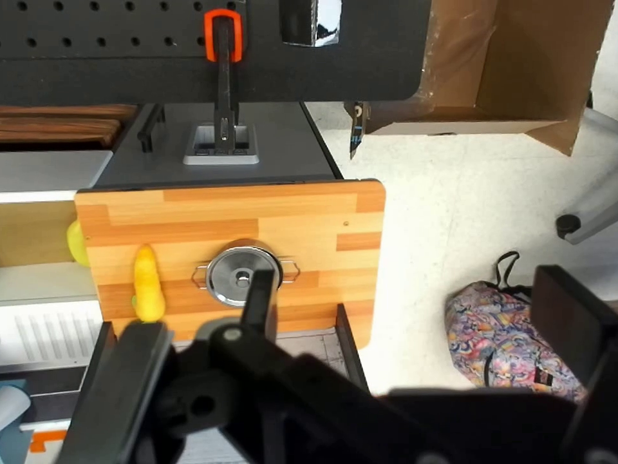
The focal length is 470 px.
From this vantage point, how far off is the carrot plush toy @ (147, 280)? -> 61.8 centimetres.
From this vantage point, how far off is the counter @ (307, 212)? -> 63.0 centimetres.
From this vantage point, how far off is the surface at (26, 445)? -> 66.6 centimetres.
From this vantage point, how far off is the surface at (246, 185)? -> 60.8 centimetres.
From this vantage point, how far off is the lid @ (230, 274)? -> 63.1 centimetres.
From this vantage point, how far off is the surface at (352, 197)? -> 62.6 centimetres.
